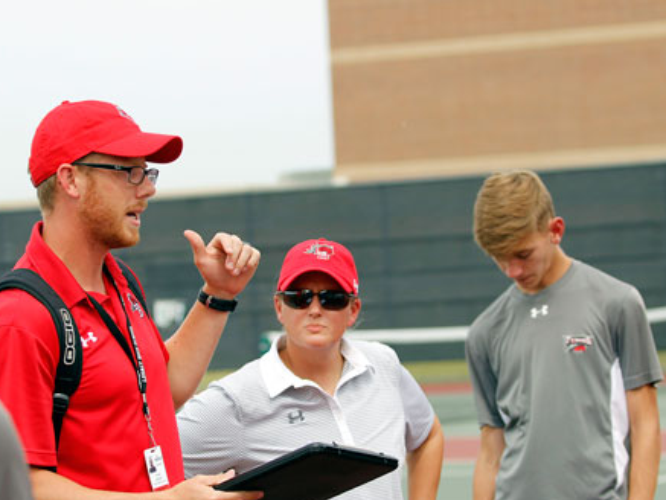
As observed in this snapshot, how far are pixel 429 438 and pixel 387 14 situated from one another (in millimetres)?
71702

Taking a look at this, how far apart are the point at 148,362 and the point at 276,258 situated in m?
34.9

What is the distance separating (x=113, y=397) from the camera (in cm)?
552

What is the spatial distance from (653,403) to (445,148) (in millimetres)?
68569

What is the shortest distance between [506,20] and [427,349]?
3637 centimetres

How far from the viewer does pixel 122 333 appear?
5814mm

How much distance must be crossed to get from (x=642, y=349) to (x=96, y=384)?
9.49 ft

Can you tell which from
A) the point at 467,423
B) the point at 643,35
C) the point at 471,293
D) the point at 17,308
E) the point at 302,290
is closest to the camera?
the point at 17,308

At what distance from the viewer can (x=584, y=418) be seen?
7812 millimetres

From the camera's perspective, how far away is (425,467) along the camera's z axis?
303 inches

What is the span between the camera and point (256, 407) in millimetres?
6770

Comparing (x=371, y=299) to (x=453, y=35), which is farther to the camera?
(x=453, y=35)

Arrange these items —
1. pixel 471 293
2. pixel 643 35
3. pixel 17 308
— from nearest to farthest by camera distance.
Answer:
1. pixel 17 308
2. pixel 471 293
3. pixel 643 35

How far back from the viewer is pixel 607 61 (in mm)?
75193

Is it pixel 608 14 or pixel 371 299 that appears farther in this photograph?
pixel 608 14

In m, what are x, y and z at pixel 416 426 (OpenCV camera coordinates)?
(0.26, 0.55, 7.59)

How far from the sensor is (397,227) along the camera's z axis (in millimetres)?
40882

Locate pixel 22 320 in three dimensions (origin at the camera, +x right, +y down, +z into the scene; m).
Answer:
(-0.67, 0.15, 5.22)

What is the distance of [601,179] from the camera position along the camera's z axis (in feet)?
133

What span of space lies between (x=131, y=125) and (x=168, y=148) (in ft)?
0.40

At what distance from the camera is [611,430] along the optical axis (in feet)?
26.0

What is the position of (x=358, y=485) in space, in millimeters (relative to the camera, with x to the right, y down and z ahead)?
(67, 605, 6235)

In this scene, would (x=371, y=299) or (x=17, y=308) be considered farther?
(x=371, y=299)
